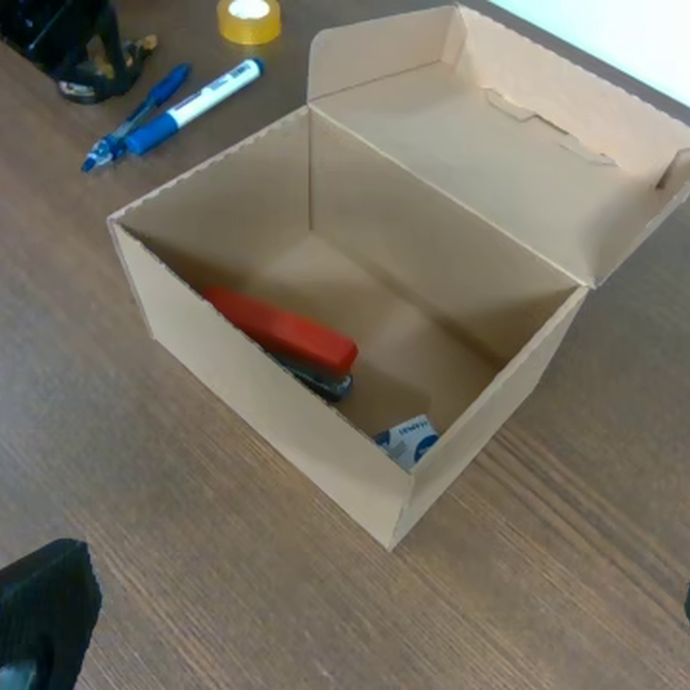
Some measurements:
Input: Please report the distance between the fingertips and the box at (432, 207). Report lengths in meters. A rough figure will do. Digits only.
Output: 0.27
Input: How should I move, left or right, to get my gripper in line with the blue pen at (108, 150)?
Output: left
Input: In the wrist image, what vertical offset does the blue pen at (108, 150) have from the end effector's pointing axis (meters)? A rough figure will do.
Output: 0.01 up
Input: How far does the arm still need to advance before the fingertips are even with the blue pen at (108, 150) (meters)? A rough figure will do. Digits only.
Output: 0.39
